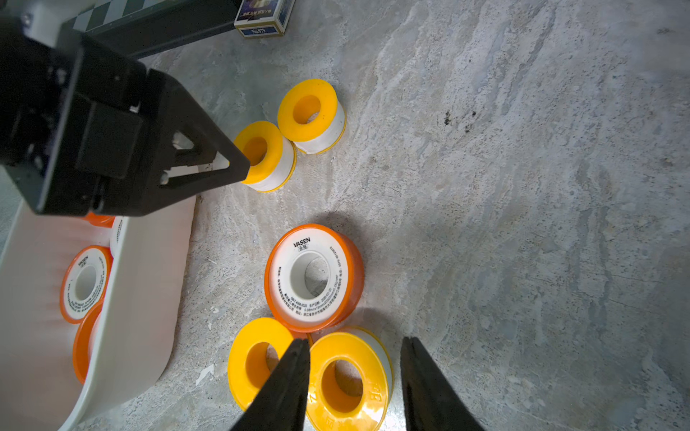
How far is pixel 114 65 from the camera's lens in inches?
4.36

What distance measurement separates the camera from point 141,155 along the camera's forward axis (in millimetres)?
117

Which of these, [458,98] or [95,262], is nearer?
[458,98]

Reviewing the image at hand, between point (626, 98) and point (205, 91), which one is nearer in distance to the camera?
point (626, 98)

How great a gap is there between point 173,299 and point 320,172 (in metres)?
0.168

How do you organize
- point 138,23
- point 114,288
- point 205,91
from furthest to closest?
1. point 138,23
2. point 205,91
3. point 114,288

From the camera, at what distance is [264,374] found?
0.176 metres

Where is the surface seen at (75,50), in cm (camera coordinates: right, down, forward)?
(-10.9, -6.0, 9.6)

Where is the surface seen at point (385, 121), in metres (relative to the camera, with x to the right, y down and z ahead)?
(0.030, -0.072, 0.206)

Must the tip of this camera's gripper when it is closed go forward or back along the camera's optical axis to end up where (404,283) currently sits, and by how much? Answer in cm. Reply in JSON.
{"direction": "forward", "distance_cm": 7.6}

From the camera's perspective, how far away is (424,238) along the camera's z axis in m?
0.174

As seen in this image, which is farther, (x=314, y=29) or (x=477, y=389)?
(x=314, y=29)

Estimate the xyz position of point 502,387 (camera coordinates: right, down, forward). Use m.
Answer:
(0.089, 0.094, 0.141)

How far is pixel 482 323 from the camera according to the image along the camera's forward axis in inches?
5.96

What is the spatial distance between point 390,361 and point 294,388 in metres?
0.103

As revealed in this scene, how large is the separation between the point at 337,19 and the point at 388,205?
197 mm

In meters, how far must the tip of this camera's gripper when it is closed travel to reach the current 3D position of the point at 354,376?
0.089

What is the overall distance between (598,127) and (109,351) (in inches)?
13.96

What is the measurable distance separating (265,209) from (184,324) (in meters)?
0.121

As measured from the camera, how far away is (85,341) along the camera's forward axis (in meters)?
0.213

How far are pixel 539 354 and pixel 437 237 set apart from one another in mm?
82

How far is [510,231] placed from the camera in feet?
0.521

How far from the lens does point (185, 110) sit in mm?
126

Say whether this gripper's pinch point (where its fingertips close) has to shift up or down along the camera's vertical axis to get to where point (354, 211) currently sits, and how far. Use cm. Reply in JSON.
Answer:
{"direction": "up", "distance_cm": 5.2}

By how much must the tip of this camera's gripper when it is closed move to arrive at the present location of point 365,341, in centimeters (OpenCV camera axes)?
(0.9, 2.4, 5.7)

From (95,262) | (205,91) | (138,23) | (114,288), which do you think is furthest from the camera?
(138,23)

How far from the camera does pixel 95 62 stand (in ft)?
0.343
